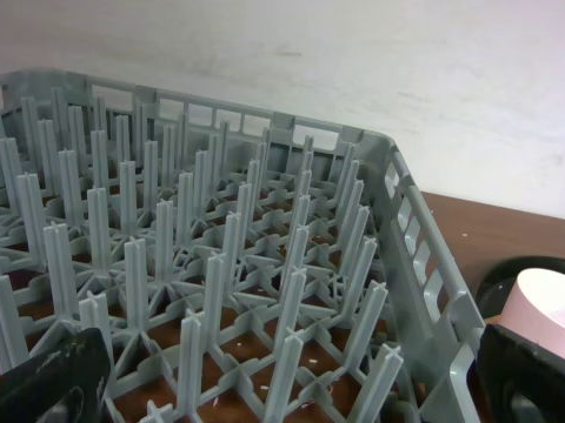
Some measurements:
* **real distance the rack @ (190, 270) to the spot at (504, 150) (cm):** 51.5
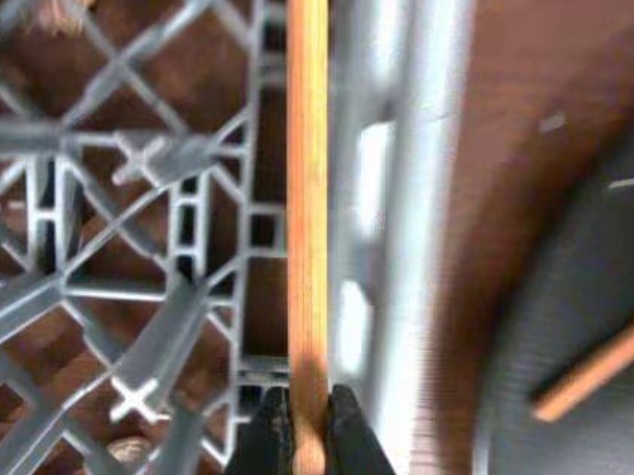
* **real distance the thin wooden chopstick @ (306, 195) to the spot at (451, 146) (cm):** 12.2
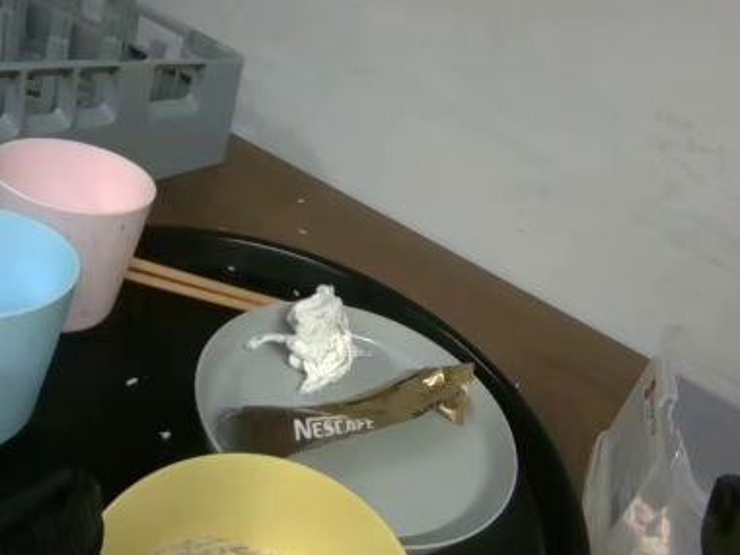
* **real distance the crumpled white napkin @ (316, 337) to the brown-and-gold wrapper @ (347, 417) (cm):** 6.6
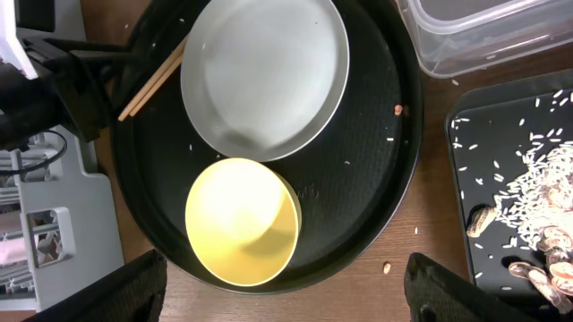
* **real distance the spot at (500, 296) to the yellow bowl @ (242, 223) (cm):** 23.9
